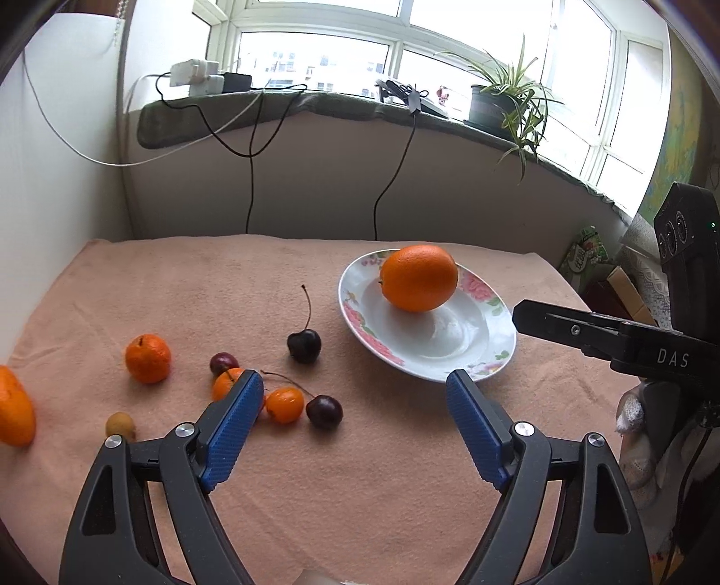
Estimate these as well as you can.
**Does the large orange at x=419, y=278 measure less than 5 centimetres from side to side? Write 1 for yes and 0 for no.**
0

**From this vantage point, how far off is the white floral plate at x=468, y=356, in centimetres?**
Roughly 23.3 centimetres.

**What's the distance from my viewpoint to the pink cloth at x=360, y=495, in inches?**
5.6 inches, roughly.

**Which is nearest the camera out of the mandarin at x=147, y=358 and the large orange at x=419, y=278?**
Going with the mandarin.

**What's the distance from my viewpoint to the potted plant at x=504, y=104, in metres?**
Looks like 0.399 metres.

